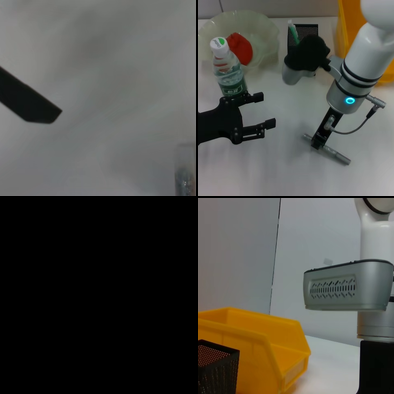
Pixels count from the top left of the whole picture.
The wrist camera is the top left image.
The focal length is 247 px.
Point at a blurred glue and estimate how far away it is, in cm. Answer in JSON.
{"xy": [183, 171], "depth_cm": 19.9}
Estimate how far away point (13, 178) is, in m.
0.229
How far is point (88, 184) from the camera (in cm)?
21.4
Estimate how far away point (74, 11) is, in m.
0.236
